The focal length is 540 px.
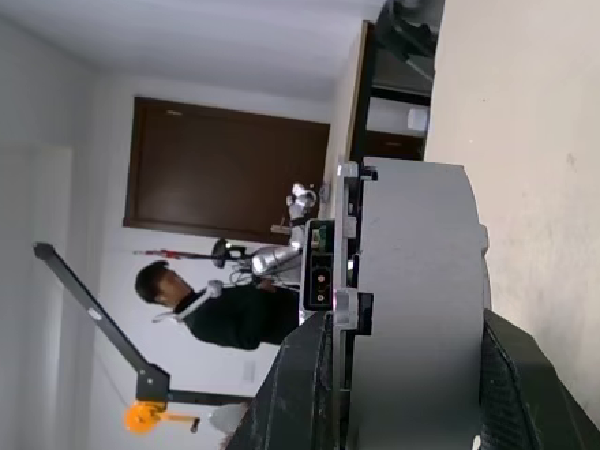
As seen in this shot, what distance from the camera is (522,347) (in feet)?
0.263

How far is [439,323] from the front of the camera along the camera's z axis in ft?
0.285

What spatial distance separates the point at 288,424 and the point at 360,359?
0.87 inches

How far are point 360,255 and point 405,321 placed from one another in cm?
1.4

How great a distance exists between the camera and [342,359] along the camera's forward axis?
0.090 metres

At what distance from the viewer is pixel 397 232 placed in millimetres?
95

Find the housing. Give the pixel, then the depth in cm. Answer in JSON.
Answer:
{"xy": [411, 332], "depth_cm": 8.7}

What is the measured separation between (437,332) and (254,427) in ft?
0.111

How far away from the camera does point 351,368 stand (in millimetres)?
90

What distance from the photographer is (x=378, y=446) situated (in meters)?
0.090

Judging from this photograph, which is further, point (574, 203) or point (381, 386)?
point (574, 203)

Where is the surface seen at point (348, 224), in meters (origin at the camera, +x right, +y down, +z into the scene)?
(0.010, 0.000, 0.105)

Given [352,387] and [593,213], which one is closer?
[352,387]

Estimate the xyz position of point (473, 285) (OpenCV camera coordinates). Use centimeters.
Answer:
(3.0, 1.0, 8.9)

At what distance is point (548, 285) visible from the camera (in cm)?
28.9

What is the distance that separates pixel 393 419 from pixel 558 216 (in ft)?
0.783

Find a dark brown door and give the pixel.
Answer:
[218, 175]

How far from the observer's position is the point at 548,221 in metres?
0.299

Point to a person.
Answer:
[218, 304]
